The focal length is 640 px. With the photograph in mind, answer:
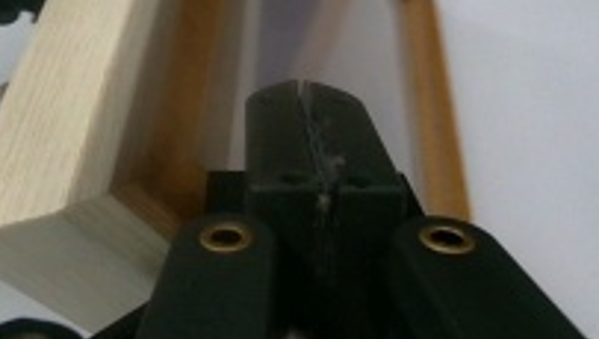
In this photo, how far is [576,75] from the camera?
1.065ft

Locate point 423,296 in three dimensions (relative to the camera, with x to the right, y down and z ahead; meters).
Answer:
(0.012, 0.012, 0.066)

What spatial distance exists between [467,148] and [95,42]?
9.38 inches

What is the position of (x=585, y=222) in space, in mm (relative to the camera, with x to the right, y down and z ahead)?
(115, 21, 276)

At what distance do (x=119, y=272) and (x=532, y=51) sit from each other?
300 mm

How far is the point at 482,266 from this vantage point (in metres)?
0.069

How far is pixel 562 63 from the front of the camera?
0.330 meters

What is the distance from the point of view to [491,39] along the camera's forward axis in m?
0.342

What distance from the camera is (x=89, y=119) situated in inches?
2.99

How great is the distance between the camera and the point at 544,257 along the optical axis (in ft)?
0.873

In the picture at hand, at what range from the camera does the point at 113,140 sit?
0.257ft

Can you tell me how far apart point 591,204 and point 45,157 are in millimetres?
255

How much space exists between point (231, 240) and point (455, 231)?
25 mm

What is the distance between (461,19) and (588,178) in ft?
0.367

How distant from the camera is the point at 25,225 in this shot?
7.1 centimetres

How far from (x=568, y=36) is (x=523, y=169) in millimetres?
94

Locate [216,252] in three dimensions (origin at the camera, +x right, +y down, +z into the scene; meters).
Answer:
(-0.009, 0.009, 0.070)

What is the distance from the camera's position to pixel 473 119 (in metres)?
0.309
